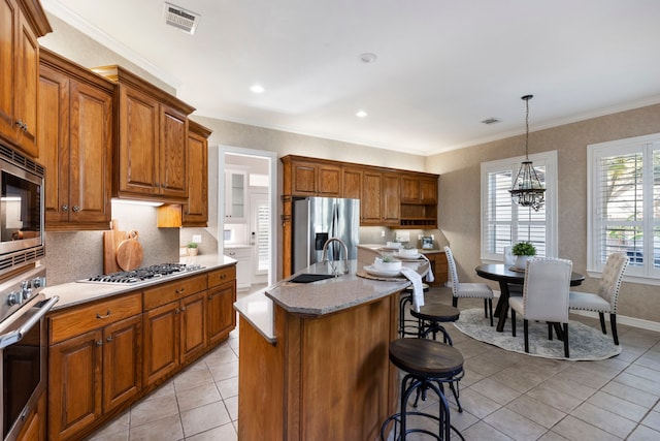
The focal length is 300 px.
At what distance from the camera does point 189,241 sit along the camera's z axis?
4.11 m

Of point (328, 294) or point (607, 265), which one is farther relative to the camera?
point (607, 265)

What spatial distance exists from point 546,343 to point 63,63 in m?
5.06

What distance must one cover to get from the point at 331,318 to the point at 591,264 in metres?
4.70

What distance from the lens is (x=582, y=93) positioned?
374cm

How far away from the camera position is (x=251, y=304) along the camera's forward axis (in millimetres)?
1839

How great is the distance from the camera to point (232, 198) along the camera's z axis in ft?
20.8

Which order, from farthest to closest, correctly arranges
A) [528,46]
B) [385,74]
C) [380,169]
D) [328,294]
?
[380,169]
[385,74]
[528,46]
[328,294]

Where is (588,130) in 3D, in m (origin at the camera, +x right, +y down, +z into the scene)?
(3.76, -1.31, 4.39)

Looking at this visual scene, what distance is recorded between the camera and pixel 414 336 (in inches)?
140

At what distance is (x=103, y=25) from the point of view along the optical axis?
2.43 metres

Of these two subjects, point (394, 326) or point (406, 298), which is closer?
point (394, 326)

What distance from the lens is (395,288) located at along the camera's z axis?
5.52 feet

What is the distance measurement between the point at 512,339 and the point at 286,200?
140 inches

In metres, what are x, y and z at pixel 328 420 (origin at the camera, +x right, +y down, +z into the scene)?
(-0.01, 0.98, 1.48)

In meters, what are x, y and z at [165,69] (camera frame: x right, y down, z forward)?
(-1.74, -1.59, 3.19)

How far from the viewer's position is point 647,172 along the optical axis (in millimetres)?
3859

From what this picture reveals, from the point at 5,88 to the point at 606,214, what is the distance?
5955mm

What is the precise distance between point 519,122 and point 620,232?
2.09m

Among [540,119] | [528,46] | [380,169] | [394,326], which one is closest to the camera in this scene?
[394,326]

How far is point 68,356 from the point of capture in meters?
1.77

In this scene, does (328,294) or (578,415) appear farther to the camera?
(578,415)

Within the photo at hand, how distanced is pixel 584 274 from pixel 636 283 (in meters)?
0.55
